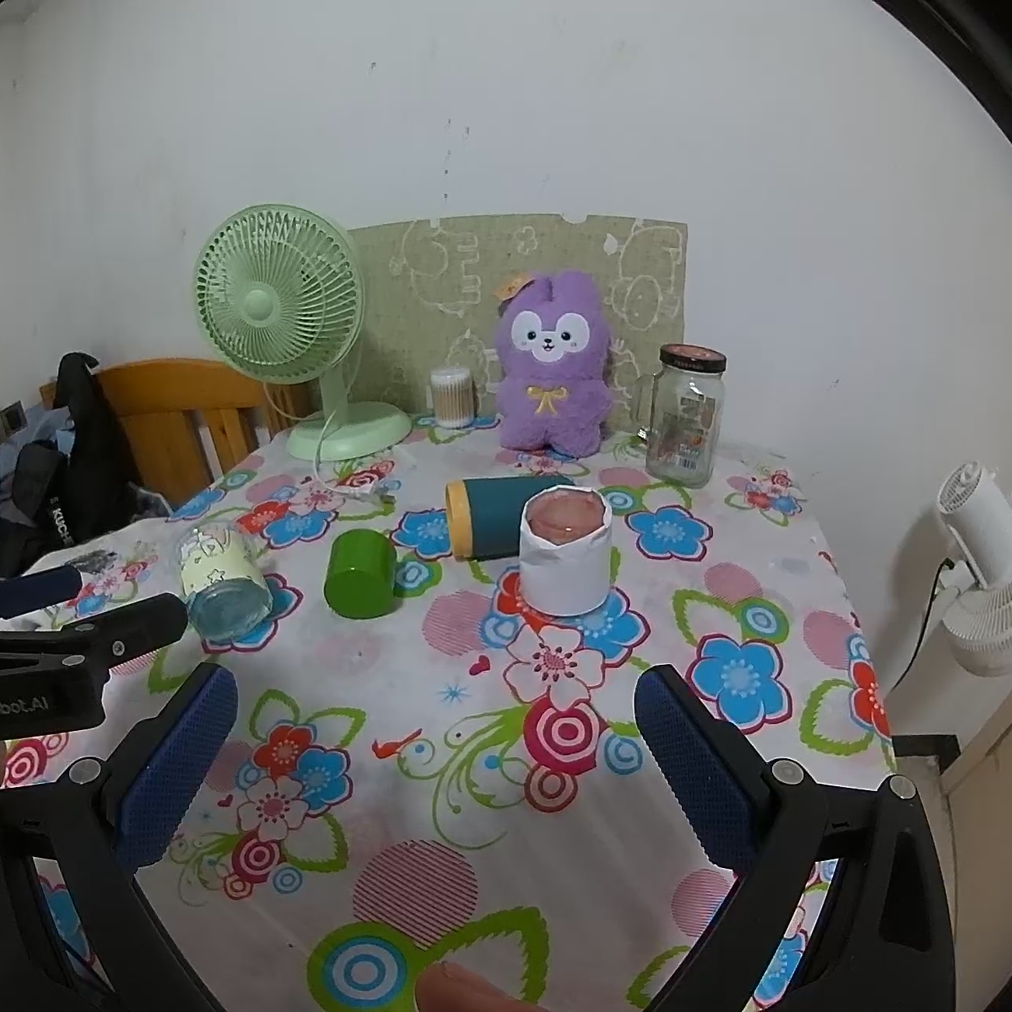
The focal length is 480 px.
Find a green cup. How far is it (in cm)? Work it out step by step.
Location: (358, 571)
Opposite edges: (358, 619), (362, 529)
Size in the image = sqrt((362 - 358)^2 + (619 - 529)^2) = 90 px
Actual size ≈ 6.7 cm
Depth = focal length * actual size / size in the image = 480 * 6.7 / 90 = 35.7 cm
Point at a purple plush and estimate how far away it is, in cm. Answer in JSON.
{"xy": [553, 339], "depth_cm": 50.5}
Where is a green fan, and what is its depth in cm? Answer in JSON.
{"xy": [280, 289], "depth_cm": 44.2}
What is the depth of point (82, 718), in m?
0.099
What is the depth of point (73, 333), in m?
0.899
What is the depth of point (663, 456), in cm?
46.9
